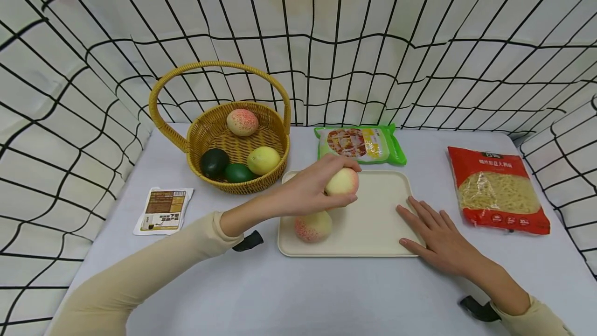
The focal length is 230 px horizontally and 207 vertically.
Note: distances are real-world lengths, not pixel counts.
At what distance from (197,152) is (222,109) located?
0.464 feet

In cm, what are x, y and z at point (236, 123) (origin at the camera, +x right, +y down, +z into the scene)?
(-17.5, -11.9, 55.2)

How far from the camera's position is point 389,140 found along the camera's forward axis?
0.590 m

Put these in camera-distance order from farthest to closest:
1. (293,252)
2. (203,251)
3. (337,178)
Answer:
1. (293,252)
2. (337,178)
3. (203,251)

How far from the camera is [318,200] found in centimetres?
33.2

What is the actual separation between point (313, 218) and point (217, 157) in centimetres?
25.3

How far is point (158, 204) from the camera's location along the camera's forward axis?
49.3 cm

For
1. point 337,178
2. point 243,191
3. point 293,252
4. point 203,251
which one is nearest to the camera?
point 203,251

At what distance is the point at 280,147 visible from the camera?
598mm

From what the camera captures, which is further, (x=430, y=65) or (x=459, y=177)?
(x=459, y=177)

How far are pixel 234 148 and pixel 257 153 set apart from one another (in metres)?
0.141

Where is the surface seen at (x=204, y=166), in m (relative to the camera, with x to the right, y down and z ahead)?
(-0.222, -0.002, 0.482)

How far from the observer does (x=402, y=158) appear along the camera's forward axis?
0.566 metres

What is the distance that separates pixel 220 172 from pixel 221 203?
79 mm

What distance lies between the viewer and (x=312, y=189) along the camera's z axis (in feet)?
1.097

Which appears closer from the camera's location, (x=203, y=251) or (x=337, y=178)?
(x=203, y=251)

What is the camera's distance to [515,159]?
56.1 cm

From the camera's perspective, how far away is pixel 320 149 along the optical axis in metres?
0.574

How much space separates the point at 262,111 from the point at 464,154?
1.714 feet

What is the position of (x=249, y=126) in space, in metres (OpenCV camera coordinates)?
(-0.148, -0.113, 0.564)

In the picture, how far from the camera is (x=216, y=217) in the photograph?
1.005 ft

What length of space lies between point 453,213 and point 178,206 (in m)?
0.613

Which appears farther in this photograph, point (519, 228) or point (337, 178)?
point (519, 228)
